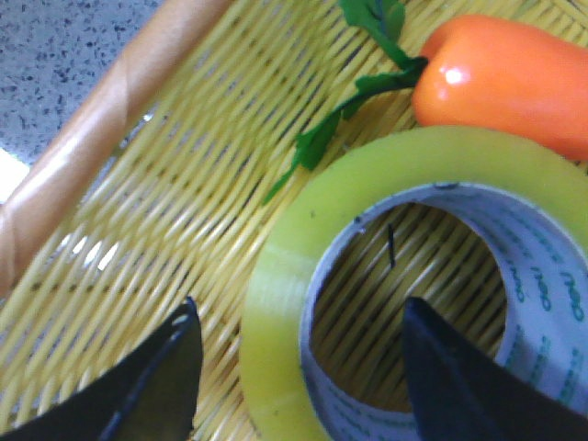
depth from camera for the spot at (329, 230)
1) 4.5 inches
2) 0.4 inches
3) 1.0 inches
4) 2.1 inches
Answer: 1)
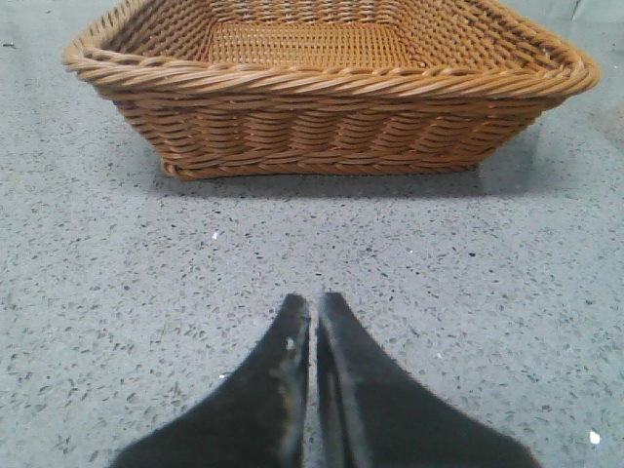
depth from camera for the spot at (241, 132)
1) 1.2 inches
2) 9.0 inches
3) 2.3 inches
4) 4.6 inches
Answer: 2)
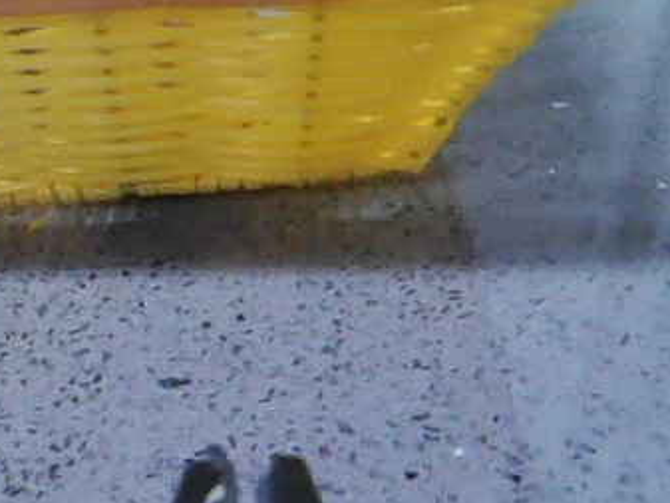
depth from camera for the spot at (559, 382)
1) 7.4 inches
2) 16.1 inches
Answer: 1)
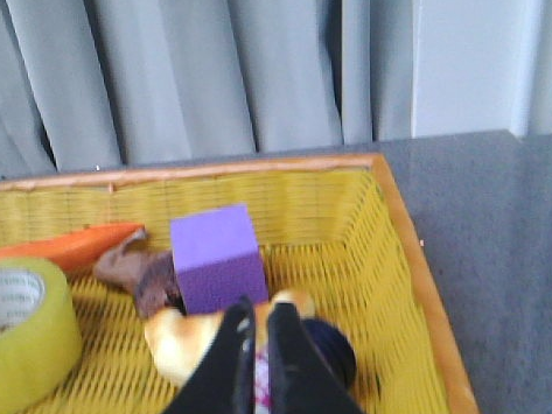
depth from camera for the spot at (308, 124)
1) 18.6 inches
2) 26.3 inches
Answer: 2)
